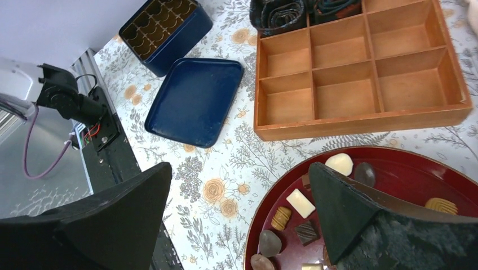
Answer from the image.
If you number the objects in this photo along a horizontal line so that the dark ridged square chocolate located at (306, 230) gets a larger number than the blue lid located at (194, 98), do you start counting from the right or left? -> left
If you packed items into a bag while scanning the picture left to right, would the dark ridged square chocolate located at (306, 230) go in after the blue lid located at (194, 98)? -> yes
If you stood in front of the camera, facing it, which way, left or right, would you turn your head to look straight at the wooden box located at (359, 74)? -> left
